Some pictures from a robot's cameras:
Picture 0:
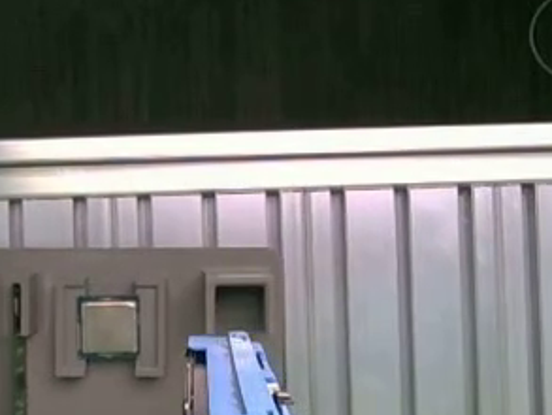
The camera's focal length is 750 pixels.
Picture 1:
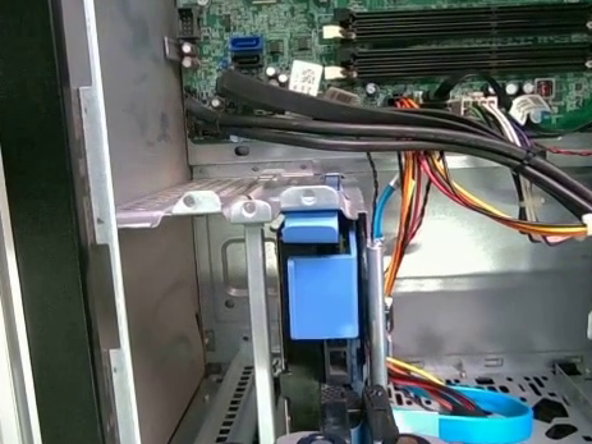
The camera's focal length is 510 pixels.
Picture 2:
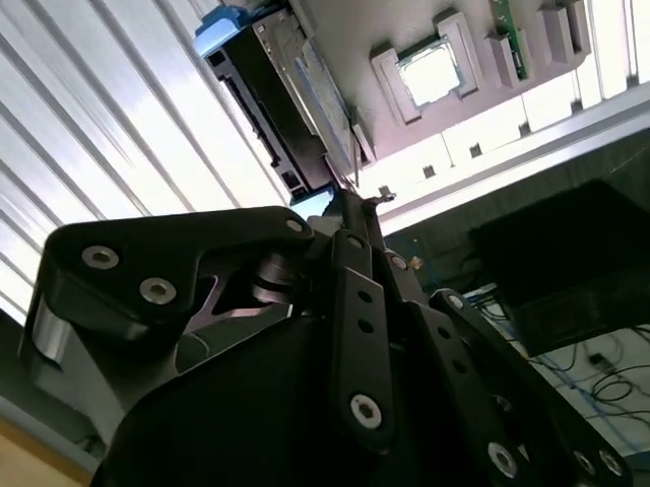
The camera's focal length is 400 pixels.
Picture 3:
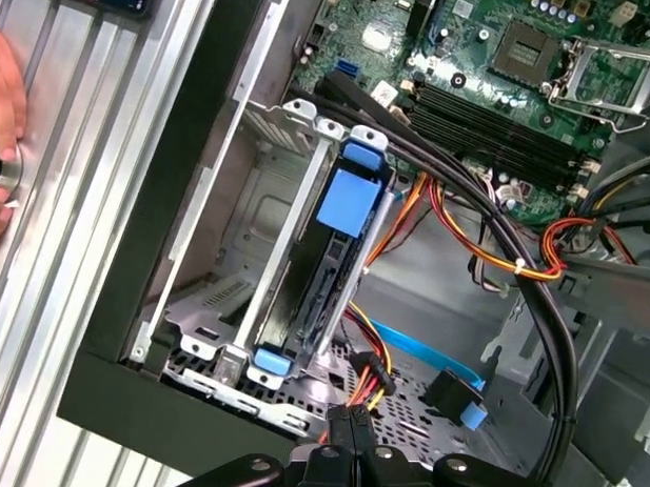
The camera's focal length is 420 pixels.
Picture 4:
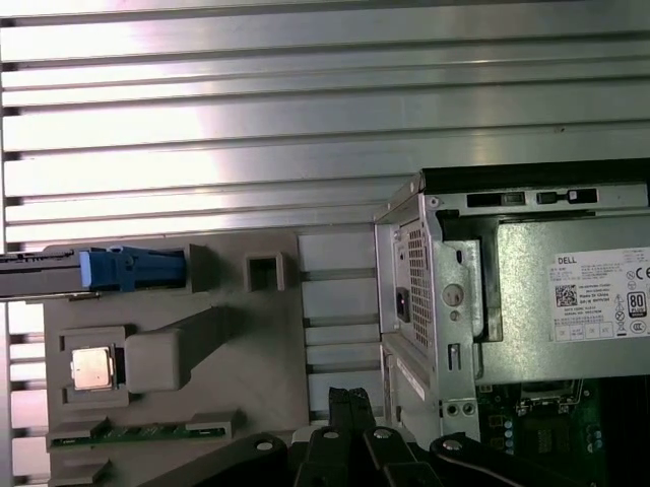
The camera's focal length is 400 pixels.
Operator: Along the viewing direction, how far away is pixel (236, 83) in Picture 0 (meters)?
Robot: 1.269
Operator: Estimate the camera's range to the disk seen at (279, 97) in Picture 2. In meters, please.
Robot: 0.154
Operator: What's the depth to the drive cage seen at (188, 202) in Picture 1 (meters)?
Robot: 0.155
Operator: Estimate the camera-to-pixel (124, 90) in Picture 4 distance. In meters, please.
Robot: 0.350
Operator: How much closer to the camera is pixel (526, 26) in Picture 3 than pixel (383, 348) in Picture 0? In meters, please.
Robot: 0.154
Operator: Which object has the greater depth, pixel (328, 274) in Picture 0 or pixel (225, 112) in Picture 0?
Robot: pixel (225, 112) in Picture 0
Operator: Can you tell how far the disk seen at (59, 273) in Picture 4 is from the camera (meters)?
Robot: 0.188
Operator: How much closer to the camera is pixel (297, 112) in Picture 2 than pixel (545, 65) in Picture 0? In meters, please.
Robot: 1.178
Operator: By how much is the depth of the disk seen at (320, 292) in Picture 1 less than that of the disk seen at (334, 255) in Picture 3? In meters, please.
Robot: 0.044
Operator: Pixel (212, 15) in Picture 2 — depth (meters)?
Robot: 0.138
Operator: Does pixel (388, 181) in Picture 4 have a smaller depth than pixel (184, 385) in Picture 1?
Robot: no
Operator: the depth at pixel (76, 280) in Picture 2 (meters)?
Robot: 0.068
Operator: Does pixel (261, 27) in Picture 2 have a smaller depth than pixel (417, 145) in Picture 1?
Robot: yes
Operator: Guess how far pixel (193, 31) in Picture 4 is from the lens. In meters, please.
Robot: 0.351
